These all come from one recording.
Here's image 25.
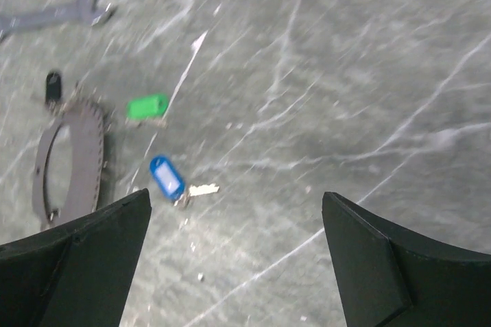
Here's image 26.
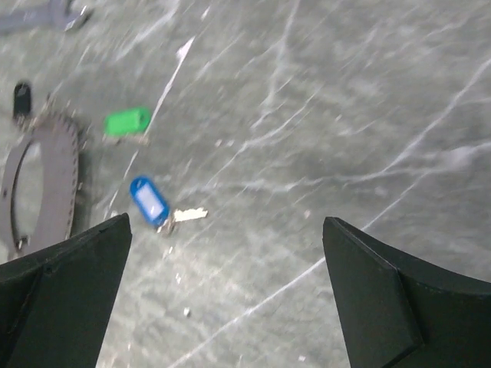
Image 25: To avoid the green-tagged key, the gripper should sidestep right.
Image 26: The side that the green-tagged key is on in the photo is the left.
